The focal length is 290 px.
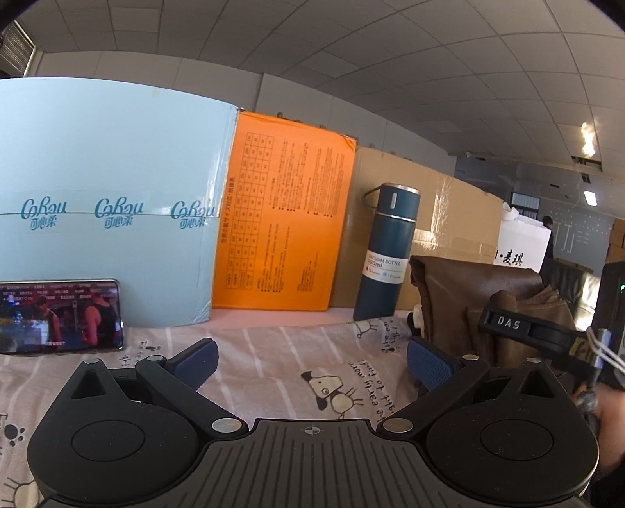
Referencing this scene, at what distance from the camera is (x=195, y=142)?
0.291 metres

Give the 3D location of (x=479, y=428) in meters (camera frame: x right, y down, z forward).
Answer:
(0.039, 0.037, 0.053)

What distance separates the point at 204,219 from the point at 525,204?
19.132ft

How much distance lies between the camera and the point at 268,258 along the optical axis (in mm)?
435

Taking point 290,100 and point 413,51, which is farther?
point 290,100

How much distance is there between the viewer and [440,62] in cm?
213.8

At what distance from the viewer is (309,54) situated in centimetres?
255.6

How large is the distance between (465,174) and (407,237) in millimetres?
5604

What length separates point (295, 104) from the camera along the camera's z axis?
11.516 ft

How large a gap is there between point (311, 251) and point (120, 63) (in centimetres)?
399.2

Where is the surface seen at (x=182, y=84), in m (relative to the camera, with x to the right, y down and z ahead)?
(-1.648, -2.317, 2.828)

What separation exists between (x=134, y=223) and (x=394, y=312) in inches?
16.04

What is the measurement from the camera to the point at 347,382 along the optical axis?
254mm

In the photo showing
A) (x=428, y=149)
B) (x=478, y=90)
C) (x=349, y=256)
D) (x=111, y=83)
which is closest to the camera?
(x=111, y=83)

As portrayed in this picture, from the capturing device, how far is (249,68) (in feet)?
10.008

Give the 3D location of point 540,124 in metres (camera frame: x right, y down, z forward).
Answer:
(2.812, -1.801, 2.437)

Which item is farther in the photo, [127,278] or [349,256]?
[349,256]

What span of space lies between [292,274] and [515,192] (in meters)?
5.786

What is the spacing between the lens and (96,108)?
0.659 ft

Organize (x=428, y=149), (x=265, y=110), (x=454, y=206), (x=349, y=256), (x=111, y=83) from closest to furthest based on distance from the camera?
(x=111, y=83) → (x=349, y=256) → (x=454, y=206) → (x=265, y=110) → (x=428, y=149)

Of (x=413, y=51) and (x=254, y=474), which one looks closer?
(x=254, y=474)

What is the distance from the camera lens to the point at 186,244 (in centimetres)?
32.1

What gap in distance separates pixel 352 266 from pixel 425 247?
6.44 inches
